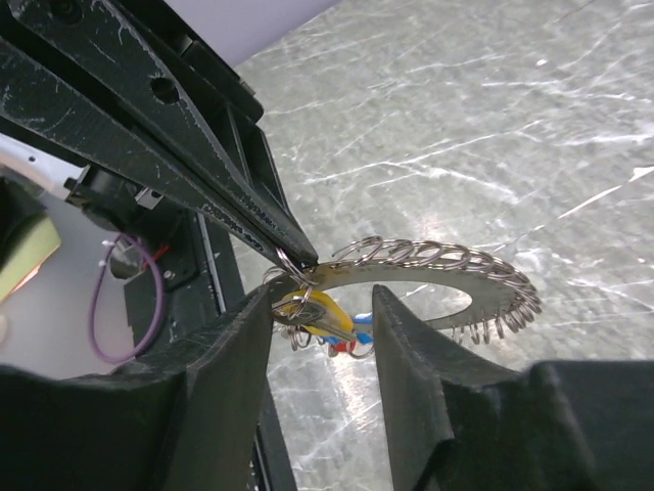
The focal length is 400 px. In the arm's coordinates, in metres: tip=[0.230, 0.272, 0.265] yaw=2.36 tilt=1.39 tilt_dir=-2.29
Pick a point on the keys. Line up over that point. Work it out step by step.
Keys: at (322, 312)
Going straight down, the gripper lands at: (428, 392)
Gap right in the picture ≈ -0.012 m
Gap up in the picture ≈ 0.005 m
Picture right, in the arm's axes = (cos(yaw), sin(yaw)) = (cos(2.36), sin(2.36)) = (-0.710, 0.704)
Picture up, in the arm's axes = (-sin(yaw), cos(yaw)) = (-0.704, -0.710)
Move = gap right * picture right + gap up * picture up = -0.012 * (-0.710, 0.704) + 0.005 * (-0.704, -0.710) = (0.005, -0.012) m
New position = tip + move = (0.230, 0.272) + (0.005, -0.012) = (0.235, 0.260) m
Length of the move = sqrt(0.005^2 + (-0.012)^2) = 0.013 m
Already lined up (within 0.02 m)? 0.013 < 0.02, so yes
